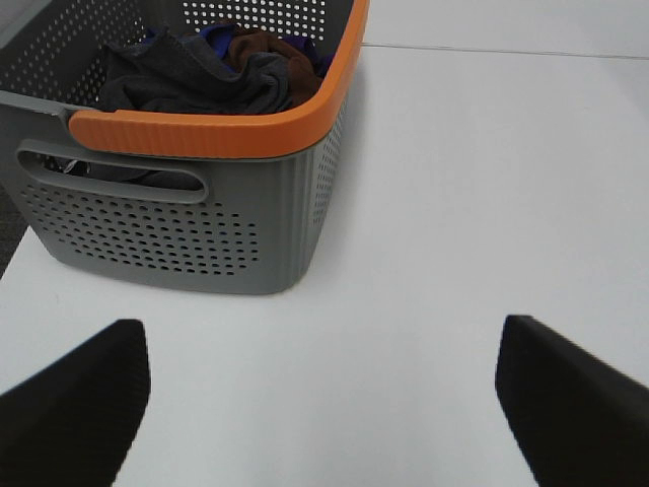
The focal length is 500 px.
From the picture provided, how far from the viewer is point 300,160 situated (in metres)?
0.31

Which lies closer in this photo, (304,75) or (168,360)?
(168,360)

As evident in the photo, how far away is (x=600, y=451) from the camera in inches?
3.23

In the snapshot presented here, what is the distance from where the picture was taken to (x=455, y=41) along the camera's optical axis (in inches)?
28.68

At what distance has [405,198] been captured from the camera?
510 millimetres

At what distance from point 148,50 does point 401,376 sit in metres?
0.33

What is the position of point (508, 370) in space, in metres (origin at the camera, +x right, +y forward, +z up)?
(0.043, 0.115, -0.034)

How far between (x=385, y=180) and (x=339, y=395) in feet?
0.78

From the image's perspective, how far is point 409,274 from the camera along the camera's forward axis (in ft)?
1.46

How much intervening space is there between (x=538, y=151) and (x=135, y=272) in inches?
17.48

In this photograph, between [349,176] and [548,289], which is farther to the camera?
[349,176]

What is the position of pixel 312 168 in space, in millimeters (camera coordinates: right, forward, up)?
(-7, 332, 35)

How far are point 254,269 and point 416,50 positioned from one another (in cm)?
46.1

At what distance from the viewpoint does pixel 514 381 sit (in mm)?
112

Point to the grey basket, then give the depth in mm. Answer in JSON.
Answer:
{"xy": [204, 133], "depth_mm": 271}

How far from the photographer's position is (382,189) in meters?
0.52

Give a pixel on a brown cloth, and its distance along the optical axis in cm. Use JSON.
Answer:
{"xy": [299, 73], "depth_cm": 48.6}

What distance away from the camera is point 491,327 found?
414 millimetres
